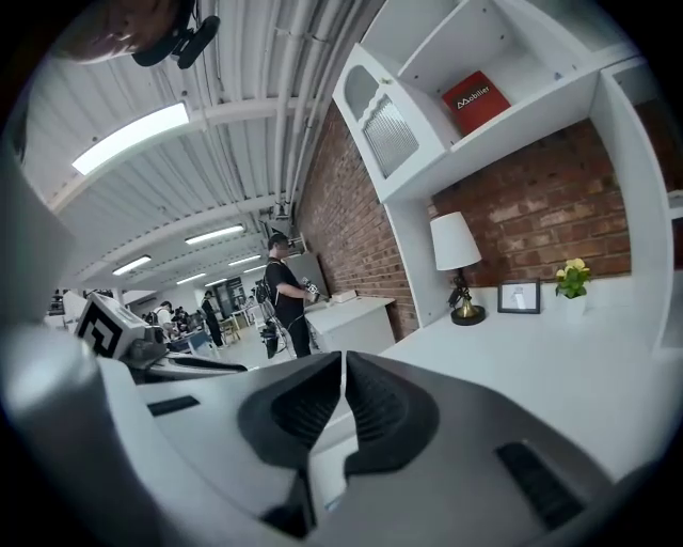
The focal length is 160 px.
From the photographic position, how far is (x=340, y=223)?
1640 millimetres

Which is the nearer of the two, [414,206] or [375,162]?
[375,162]

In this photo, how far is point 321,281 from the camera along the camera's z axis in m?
2.61

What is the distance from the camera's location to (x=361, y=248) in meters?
1.43

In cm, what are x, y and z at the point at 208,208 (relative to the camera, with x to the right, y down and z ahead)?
(-251.9, -119.5, 237.3)

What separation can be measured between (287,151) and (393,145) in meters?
1.75

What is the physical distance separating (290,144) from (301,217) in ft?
5.37

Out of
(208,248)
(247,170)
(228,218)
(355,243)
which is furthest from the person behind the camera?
(208,248)

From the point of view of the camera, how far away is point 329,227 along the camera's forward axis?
76.25 inches

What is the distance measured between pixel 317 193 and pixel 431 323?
1.97 m

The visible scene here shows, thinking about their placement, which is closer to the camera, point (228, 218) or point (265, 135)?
point (265, 135)

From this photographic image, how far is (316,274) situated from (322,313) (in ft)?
3.91

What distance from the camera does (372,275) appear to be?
4.535 feet

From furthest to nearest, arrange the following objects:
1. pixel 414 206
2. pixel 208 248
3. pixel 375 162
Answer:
pixel 208 248 → pixel 414 206 → pixel 375 162

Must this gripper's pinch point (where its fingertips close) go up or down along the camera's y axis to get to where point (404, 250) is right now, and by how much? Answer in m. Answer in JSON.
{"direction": "up", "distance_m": 0.137}

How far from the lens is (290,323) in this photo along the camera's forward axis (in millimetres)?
1446

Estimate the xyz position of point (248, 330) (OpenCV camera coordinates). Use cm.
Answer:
(-258.7, 156.6, 386.0)

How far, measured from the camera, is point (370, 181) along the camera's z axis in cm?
103.1

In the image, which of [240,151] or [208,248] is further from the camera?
[208,248]

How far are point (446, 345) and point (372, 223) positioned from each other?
956 millimetres

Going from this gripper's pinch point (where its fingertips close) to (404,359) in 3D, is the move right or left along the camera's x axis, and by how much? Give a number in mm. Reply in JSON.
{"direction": "right", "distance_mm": 195}

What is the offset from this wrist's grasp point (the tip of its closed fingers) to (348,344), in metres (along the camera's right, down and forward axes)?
(0.040, 0.437, 0.941)

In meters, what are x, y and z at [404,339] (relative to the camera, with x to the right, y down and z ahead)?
(0.231, 0.250, 0.562)

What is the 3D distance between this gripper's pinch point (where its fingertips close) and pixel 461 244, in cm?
52.9

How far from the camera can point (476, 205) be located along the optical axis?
0.51 m

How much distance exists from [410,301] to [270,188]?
2.95 meters

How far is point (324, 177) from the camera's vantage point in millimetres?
1638
